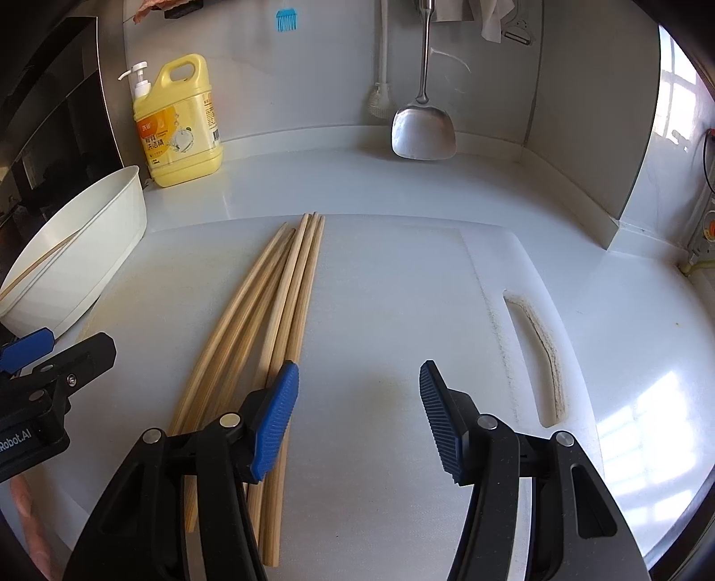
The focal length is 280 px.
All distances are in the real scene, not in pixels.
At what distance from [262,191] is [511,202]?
304 mm

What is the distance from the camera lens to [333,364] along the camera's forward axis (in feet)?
0.456

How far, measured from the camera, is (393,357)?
142 mm

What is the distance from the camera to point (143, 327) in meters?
0.154

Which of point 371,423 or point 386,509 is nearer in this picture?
point 386,509

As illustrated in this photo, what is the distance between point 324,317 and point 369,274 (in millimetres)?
46

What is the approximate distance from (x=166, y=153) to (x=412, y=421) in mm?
483

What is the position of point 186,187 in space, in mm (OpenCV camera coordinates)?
(-272, -184, 340)

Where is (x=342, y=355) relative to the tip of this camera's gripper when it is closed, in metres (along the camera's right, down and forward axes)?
(-0.010, -0.010, 0.013)

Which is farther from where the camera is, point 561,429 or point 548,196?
point 548,196

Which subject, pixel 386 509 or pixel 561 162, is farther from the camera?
pixel 561 162

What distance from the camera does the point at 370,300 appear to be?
0.167 metres

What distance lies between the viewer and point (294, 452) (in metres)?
0.109

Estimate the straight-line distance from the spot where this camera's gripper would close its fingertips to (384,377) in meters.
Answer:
0.013

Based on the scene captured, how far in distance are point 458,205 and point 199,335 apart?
0.269 metres

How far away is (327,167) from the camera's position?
338 millimetres

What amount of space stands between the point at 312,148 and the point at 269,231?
0.270m

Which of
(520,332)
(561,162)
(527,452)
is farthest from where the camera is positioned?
(561,162)

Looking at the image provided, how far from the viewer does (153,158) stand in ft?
1.013

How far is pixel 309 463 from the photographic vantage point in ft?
0.347

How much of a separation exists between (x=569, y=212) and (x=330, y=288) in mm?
360

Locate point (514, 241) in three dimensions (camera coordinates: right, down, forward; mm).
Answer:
(139, -57, 214)

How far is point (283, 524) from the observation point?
0.086 meters

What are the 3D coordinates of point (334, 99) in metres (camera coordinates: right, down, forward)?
(-0.041, -0.330, 0.352)

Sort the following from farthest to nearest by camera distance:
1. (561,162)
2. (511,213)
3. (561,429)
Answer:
(561,162) > (511,213) > (561,429)

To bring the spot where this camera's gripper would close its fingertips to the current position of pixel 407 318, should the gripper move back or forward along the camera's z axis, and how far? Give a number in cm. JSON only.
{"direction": "forward", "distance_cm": 2.9}

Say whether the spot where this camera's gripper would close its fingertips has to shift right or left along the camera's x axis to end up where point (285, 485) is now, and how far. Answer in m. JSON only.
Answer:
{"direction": "left", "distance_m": 0.033}
